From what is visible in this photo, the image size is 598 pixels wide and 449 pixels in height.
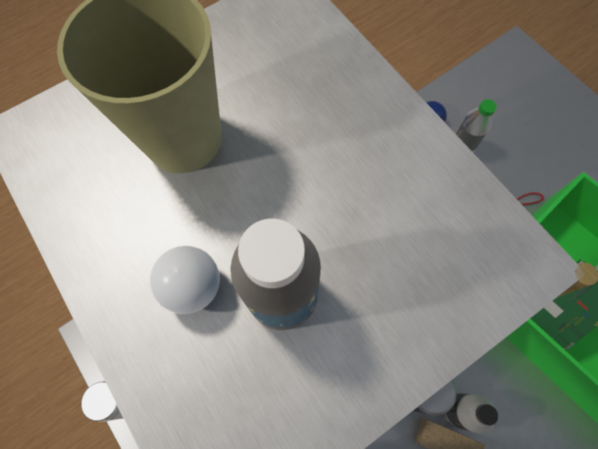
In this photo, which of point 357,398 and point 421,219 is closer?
point 357,398

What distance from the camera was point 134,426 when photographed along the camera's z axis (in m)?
0.27

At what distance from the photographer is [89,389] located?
2.286 ft

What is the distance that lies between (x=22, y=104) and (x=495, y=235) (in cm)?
37.4

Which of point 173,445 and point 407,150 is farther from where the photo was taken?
point 407,150

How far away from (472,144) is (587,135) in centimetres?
29.5

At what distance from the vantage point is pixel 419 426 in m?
0.80

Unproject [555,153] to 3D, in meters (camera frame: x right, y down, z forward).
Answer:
(0.566, -0.156, 0.985)

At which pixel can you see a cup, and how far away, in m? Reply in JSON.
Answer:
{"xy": [144, 65], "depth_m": 0.304}

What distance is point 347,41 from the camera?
1.219 ft

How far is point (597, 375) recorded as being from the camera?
0.82 meters

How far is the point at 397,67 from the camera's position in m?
2.11

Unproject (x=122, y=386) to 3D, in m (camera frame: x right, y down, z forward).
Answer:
(-0.111, 0.102, 0.280)

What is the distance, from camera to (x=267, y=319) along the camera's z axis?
0.25 m

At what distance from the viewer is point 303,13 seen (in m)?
0.38

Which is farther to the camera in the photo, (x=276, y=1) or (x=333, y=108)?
(x=276, y=1)

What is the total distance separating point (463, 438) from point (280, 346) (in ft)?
2.03

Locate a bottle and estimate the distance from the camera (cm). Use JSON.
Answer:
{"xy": [472, 413], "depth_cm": 69.7}

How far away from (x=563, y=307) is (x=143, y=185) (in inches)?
28.62
